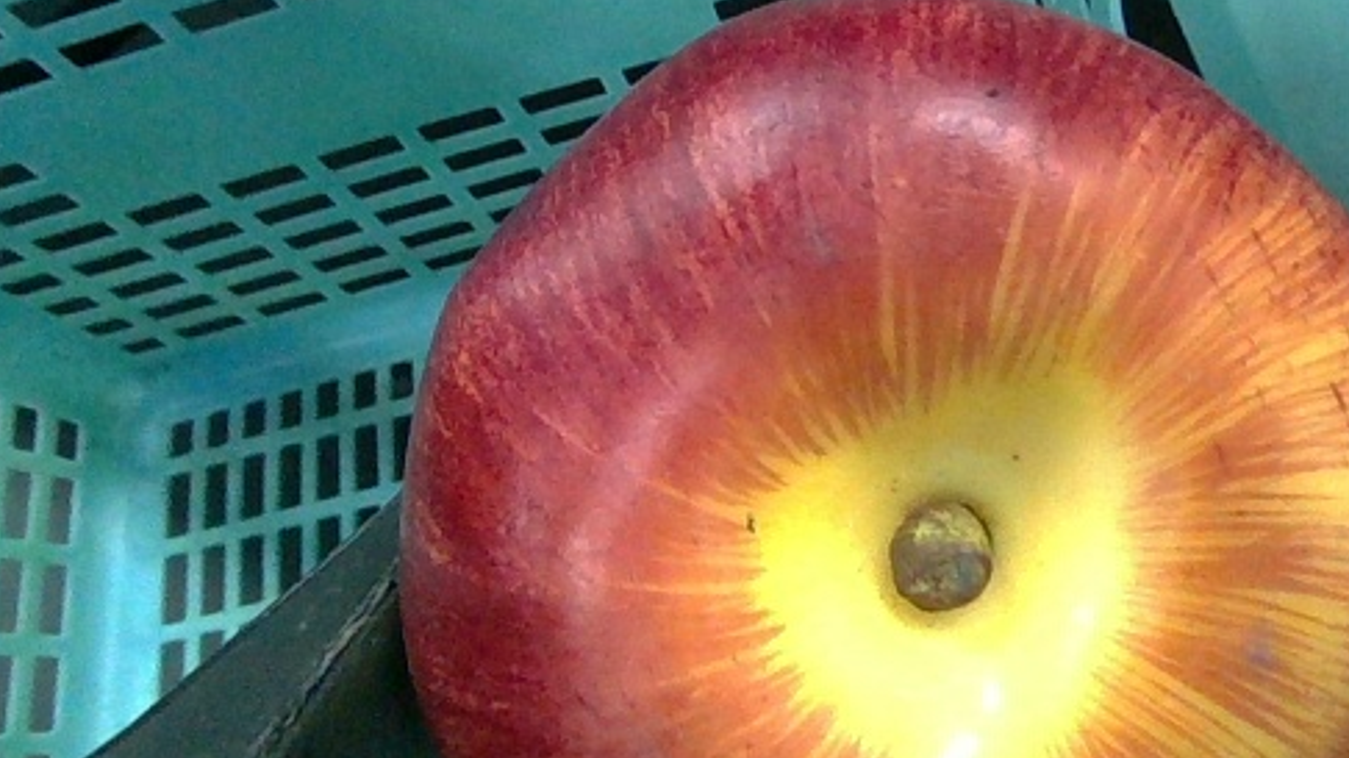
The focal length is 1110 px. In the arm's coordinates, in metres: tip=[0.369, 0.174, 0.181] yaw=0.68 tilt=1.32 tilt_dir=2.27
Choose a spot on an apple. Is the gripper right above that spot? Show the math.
Apple: pixel (925, 495)
Going straight down, the gripper lands at: (892, 500)
Offset right in the image ≈ 0.001 m
Offset up in the image ≈ -0.018 m
Image right, in the arm's axes = (cos(yaw), sin(yaw)) = (cos(0.68), sin(0.68)) = (0.778, 0.629)
Image up, in the arm's axes = (-sin(yaw), cos(yaw)) = (-0.629, 0.778)
Move = offset right * image right + offset up * image up = 0.001 * (0.778, 0.629) + (-0.018) * (-0.629, 0.778) = (0.012, -0.013) m
Target = tip + move = (0.369, 0.174) + (0.012, -0.013) = (0.381, 0.161) m
Distance to move = sqrt(0.012^2 + (-0.013)^2) = 0.018 m
Lined up (within 0.02 m)? 0.018 < 0.02, so yes
